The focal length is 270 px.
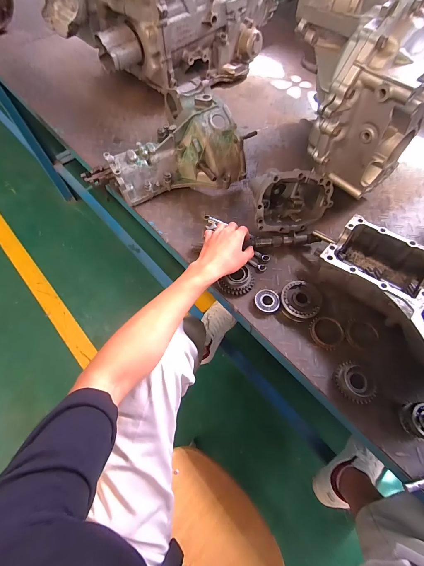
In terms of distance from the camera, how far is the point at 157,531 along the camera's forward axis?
456mm

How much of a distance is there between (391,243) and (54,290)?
4.388 ft

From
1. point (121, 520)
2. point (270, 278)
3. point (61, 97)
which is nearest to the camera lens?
point (121, 520)

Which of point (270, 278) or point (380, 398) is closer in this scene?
point (380, 398)

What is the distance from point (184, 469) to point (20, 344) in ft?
3.159

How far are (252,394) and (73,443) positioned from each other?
88.0cm

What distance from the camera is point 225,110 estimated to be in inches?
23.34

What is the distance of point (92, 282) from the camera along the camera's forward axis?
4.108 feet

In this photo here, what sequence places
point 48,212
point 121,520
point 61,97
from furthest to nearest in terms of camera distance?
point 48,212
point 61,97
point 121,520

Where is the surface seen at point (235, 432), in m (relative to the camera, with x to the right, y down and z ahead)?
(0.091, 0.568, 1.008)

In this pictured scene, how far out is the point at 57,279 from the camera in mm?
1279

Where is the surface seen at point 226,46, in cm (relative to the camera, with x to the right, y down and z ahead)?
(4.3, -71.9, 80.7)

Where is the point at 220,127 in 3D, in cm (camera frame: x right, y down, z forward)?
(2.0, -34.4, 58.8)

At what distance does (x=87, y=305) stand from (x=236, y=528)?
103.1 cm

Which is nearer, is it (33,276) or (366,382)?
(366,382)

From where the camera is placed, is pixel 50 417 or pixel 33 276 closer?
pixel 50 417

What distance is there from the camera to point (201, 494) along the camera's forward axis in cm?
58.4

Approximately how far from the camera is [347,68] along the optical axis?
16.75 inches

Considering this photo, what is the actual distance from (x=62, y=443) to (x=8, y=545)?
9.3 centimetres

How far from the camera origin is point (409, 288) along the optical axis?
1.459 feet

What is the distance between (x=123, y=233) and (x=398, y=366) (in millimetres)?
1012

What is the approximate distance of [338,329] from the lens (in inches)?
19.79

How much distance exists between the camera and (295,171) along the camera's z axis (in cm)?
51.9
